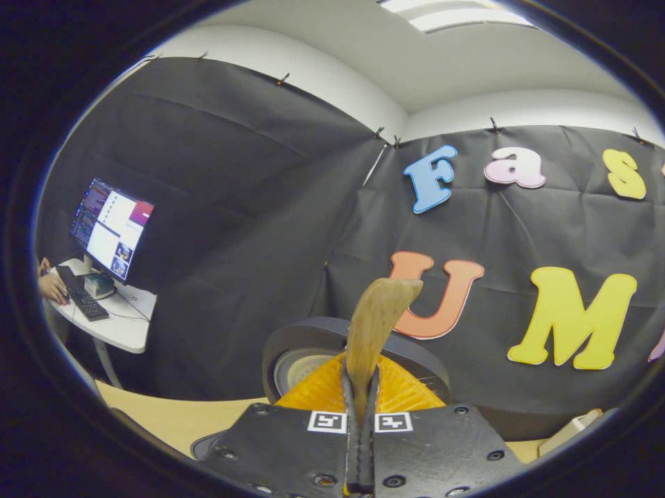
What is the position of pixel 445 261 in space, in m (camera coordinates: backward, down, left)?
(-0.661, 0.037, -0.359)

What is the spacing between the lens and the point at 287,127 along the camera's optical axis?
3.515 feet

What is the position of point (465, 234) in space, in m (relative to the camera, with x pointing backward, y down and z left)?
(-0.649, -0.063, -0.429)

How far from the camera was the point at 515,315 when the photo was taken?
0.420m

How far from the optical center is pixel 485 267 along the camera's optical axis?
1.808 feet

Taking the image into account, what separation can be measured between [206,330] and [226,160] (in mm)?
940

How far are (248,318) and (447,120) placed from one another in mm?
2106

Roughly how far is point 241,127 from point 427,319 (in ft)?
4.537

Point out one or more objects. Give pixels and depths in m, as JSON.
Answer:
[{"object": "spoon handle", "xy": [375, 318], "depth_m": 0.105}]

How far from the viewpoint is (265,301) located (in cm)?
90.9

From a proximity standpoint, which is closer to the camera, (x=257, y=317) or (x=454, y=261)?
(x=454, y=261)

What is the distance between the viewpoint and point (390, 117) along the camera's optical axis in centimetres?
182.0

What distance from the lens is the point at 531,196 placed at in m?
0.504

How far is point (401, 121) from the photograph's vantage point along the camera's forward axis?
6.154ft

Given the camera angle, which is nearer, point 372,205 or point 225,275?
point 225,275

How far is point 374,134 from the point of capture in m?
1.223

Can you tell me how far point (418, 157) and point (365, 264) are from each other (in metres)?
0.675

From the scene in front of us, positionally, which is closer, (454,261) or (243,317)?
(454,261)
